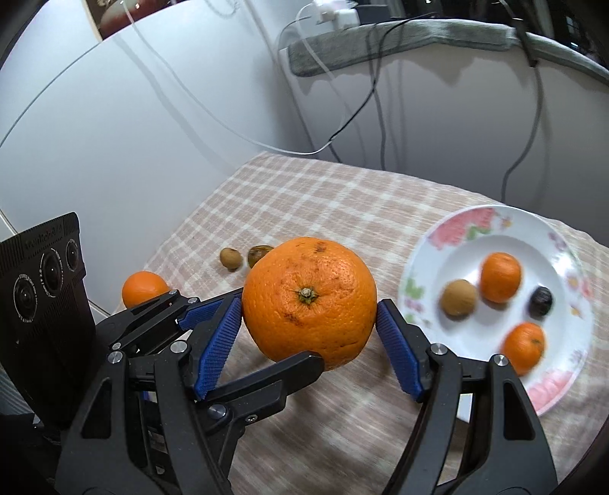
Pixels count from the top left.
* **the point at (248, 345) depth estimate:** 0.198 m
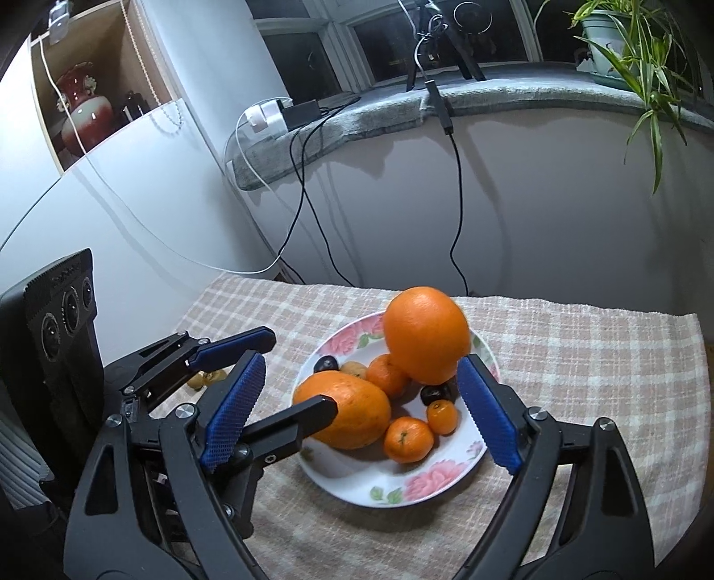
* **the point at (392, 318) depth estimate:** 0.201 m
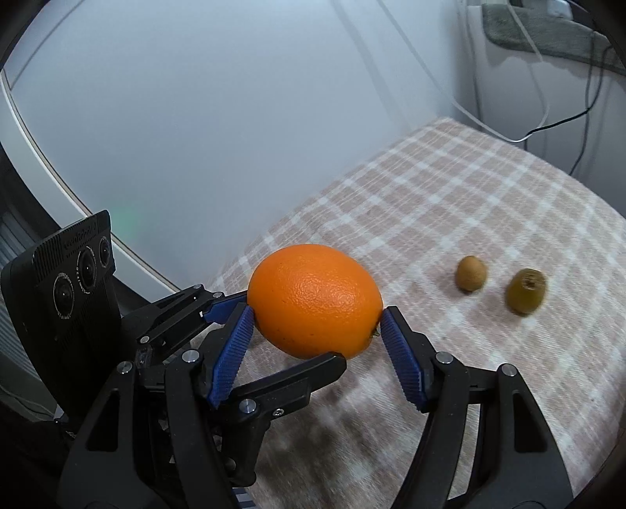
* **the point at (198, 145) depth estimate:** 0.211 m
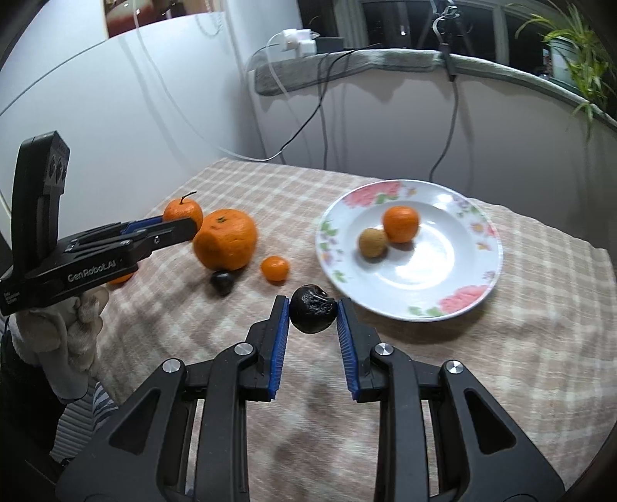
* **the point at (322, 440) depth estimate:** 0.120 m
